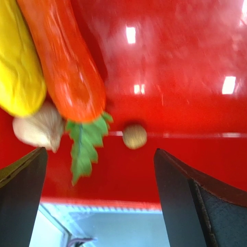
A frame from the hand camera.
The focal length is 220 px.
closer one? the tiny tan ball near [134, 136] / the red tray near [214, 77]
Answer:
The red tray.
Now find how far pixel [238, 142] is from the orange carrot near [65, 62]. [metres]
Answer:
Around 0.189 metres, point to point.
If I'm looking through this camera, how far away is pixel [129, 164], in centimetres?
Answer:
22.1 centimetres from the camera.
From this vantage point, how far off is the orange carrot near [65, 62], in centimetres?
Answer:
Estimated at 14.2 centimetres.
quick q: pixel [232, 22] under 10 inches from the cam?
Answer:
Yes.
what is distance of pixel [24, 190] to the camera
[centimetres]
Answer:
Pixel [24, 190] sits about 10.0 centimetres away.
